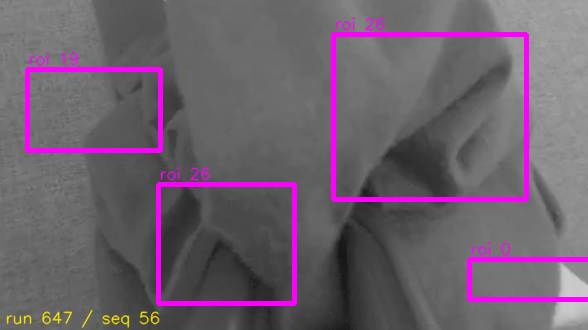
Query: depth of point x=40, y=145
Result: about 140 millimetres
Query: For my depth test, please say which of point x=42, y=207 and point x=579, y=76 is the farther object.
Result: point x=579, y=76
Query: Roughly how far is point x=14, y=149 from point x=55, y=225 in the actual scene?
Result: about 31 millimetres
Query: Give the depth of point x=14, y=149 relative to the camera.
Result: about 137 millimetres
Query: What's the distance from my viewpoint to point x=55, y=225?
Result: about 134 millimetres
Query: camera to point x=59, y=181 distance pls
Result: about 138 millimetres
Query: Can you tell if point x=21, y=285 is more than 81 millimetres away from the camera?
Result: yep
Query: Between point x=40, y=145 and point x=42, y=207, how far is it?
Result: about 22 millimetres
